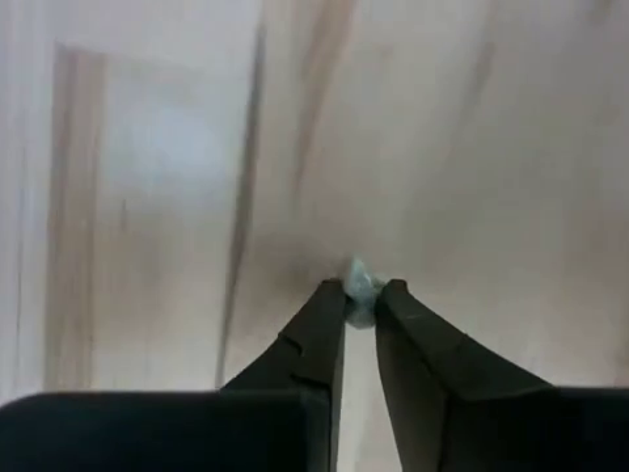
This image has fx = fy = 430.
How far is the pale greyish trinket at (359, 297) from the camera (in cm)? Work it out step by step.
Real span ≈ 1.6 cm
Opposite edges: (353, 326), (366, 268)
Span in pixels = √((366 - 353)² + (326 - 268)²) = 59 px
Distance = focal length · real span / span in pixels = 430 · 1.6 / 59 = 11.7 cm
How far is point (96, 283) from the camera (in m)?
0.106
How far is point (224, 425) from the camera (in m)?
0.034
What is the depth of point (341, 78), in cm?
10.4
